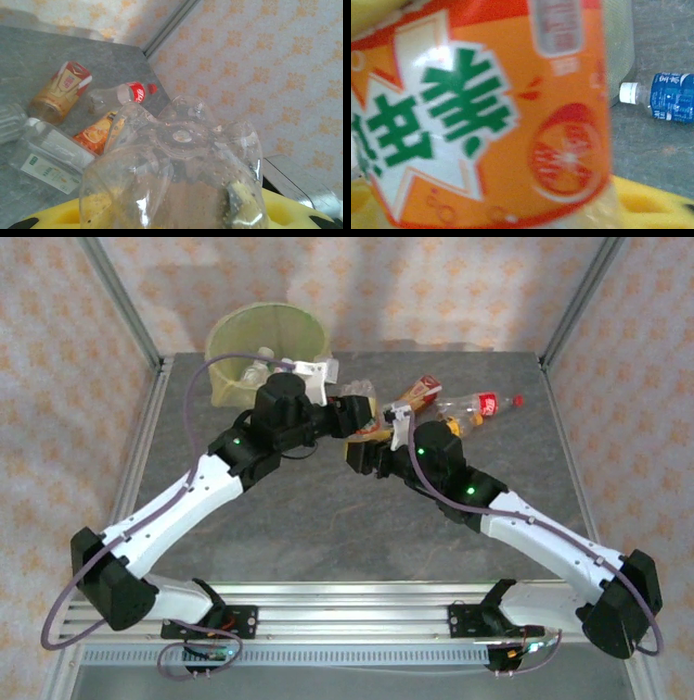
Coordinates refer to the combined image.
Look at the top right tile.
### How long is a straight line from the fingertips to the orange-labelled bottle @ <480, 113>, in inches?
About 2.0 inches straight-line.

